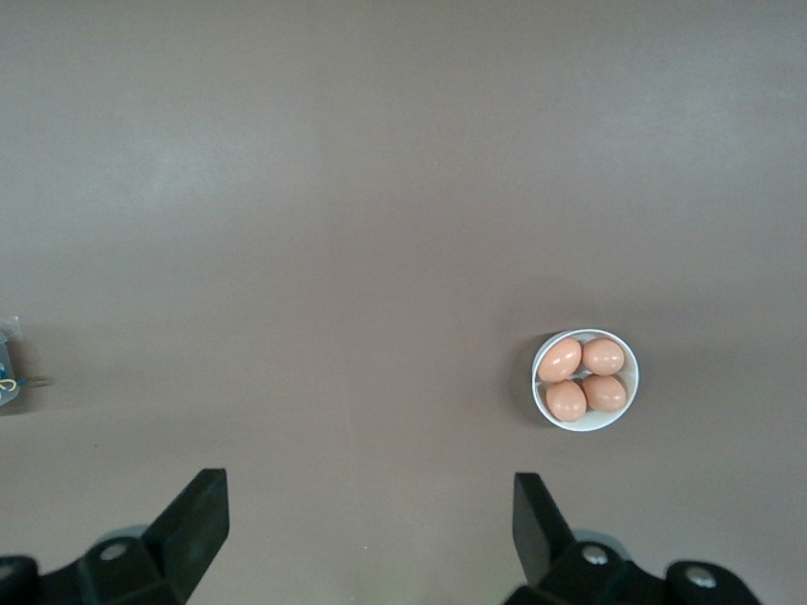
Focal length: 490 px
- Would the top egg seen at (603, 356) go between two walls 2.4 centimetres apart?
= no
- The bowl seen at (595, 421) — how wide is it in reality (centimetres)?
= 11.5
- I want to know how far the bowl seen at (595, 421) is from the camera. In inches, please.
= 21.6
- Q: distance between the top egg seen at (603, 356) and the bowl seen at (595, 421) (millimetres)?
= 78
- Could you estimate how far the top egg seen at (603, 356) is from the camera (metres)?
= 0.530
